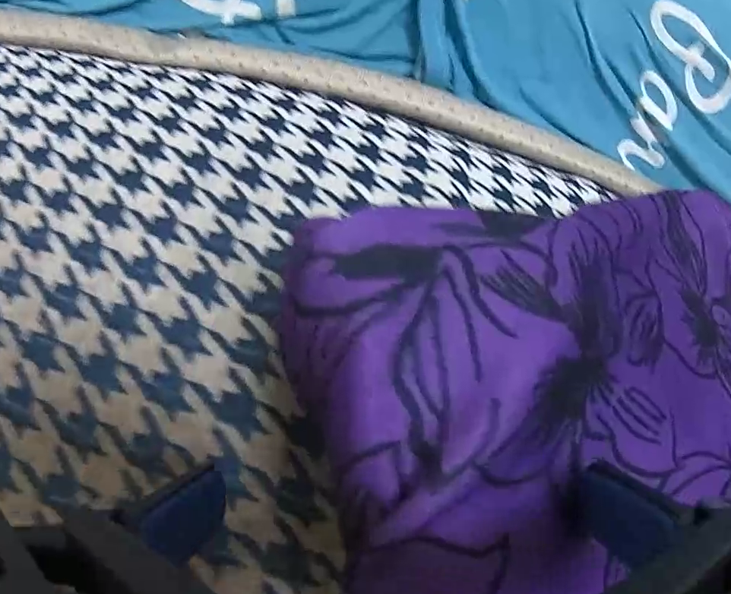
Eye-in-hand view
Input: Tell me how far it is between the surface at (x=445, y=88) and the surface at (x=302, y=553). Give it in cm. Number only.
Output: 27.5
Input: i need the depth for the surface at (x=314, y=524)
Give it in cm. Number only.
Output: 16.7
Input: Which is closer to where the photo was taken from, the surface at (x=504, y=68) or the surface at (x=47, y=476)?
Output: surface at (x=47, y=476)
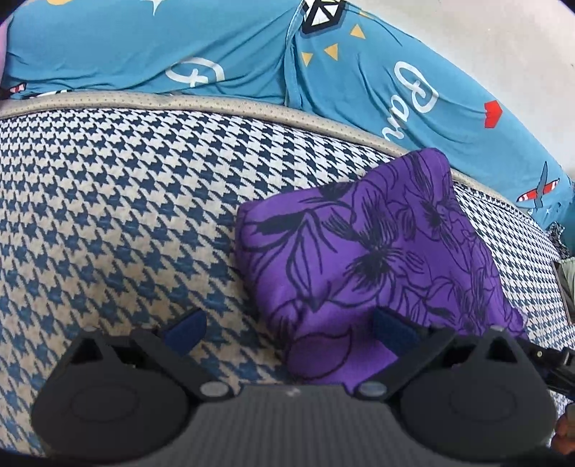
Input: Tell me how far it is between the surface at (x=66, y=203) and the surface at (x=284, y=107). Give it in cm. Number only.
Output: 26.6
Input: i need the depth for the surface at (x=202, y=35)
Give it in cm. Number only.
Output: 23.2
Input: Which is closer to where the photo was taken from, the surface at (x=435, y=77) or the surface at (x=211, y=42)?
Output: surface at (x=211, y=42)
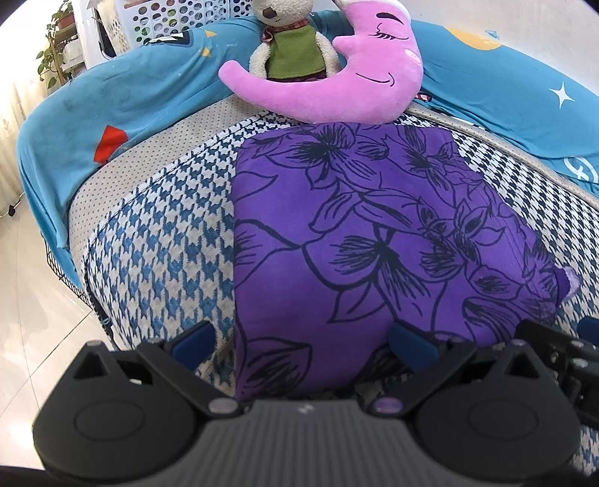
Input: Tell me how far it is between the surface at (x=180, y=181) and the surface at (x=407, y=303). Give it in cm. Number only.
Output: 27.4
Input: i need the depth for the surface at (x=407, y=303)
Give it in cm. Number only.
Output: 15.8
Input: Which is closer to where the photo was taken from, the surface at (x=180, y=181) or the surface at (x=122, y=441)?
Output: surface at (x=122, y=441)
